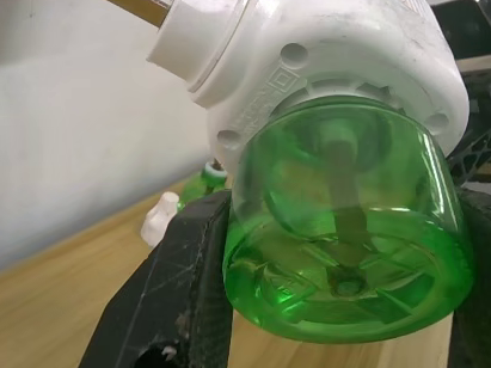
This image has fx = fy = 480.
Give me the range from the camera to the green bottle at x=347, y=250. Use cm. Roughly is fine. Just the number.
8

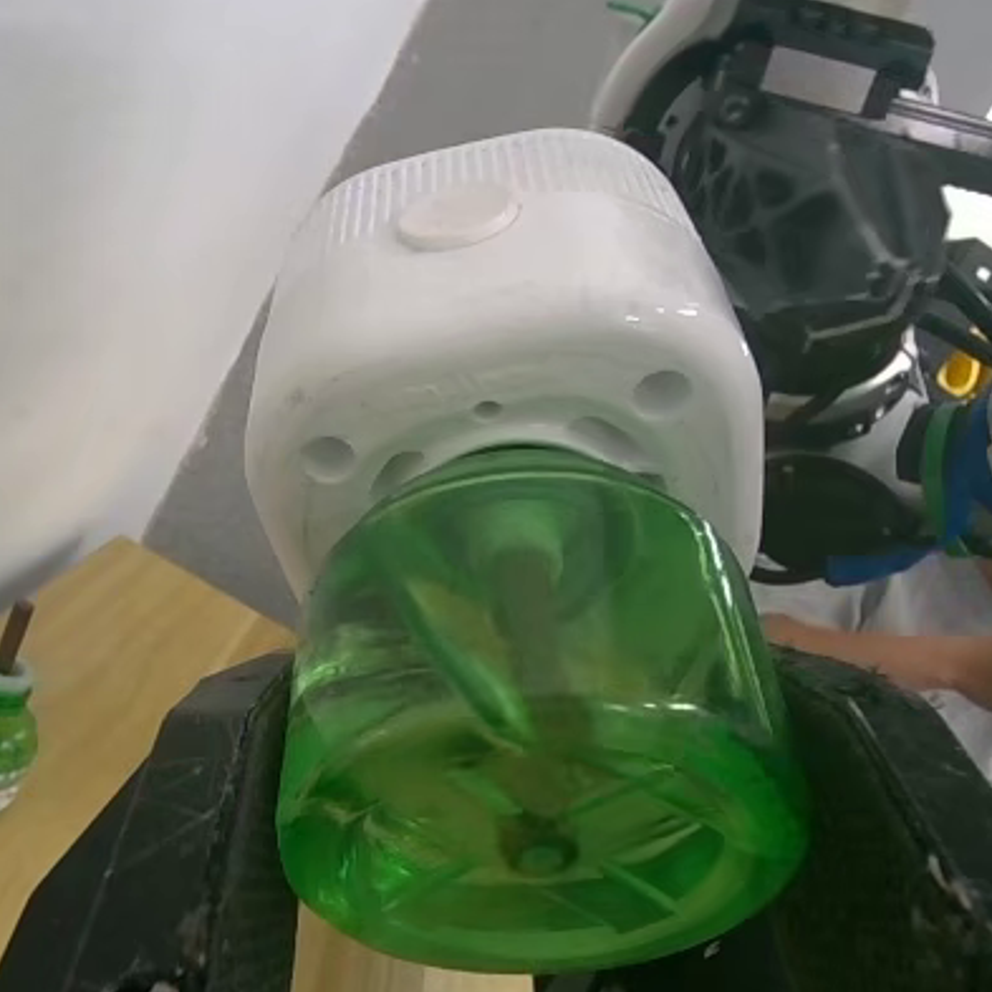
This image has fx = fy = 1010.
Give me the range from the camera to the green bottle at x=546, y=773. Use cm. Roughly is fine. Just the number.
7

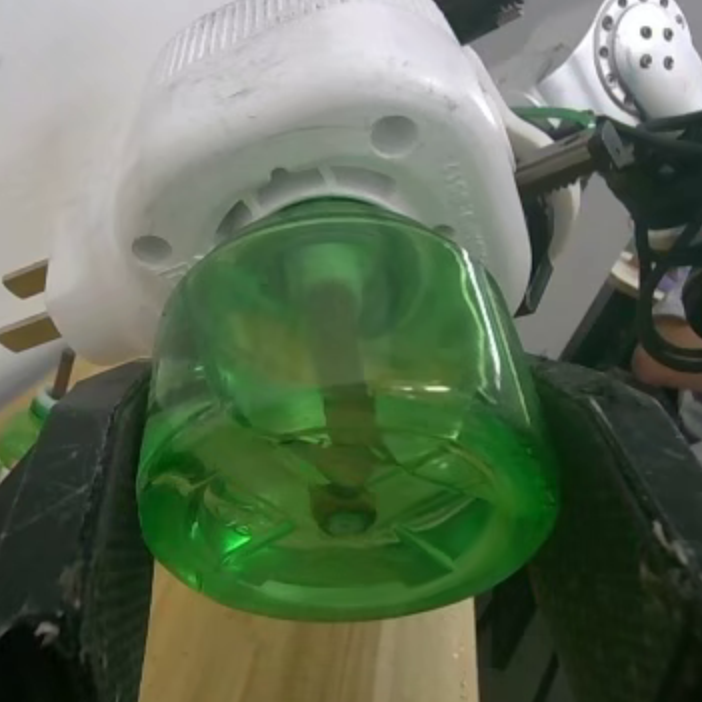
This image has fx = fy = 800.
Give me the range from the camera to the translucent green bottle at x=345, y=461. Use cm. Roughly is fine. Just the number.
7

